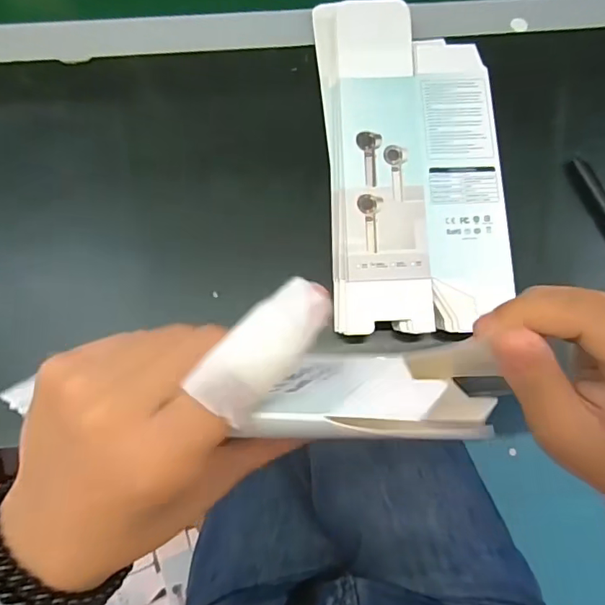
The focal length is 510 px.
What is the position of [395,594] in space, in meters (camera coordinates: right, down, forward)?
(0.077, 0.239, 0.424)

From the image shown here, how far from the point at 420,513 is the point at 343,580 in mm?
83

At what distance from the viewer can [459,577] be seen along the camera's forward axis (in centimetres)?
42.8

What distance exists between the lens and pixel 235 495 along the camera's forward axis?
1.606 ft

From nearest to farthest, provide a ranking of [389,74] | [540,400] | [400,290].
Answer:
[540,400], [400,290], [389,74]

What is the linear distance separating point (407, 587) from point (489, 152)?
361 millimetres

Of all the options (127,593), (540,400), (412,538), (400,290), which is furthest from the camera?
(127,593)

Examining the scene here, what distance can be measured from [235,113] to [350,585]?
15.52 inches

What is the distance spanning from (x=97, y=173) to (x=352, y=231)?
8.03 inches

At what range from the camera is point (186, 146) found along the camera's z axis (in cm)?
41.1

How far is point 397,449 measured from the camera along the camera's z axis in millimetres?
435

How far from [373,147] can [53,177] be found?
9.66 inches

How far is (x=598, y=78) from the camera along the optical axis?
40.7cm

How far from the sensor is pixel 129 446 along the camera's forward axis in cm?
15.7

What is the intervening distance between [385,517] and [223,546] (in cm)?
15.1

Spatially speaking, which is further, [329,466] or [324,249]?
[329,466]

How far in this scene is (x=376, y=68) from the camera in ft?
1.277

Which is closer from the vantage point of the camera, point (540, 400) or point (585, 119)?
point (540, 400)

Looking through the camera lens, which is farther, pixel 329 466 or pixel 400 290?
pixel 329 466

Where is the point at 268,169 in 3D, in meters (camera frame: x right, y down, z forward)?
(-0.026, -0.106, 0.410)

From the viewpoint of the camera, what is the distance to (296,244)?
393 mm

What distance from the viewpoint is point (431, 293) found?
35.0 cm

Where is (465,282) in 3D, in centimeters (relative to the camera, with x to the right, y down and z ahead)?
(11.4, -1.4, 34.9)
